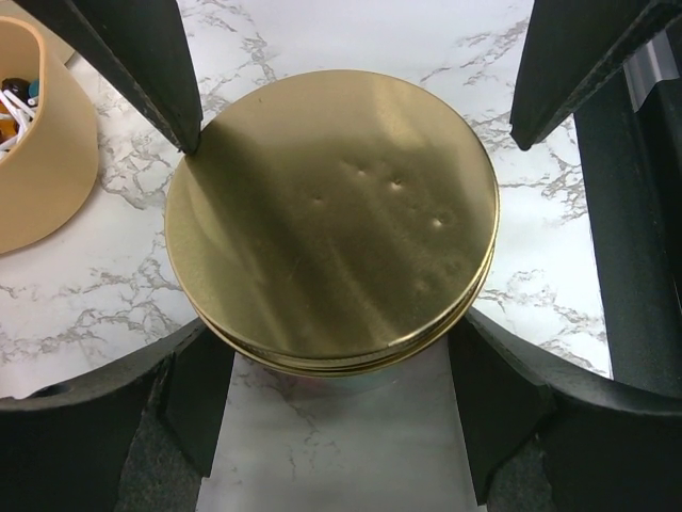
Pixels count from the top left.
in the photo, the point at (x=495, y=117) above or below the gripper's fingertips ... above
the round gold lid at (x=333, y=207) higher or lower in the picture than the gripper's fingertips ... higher
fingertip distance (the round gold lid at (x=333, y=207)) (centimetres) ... 5.8
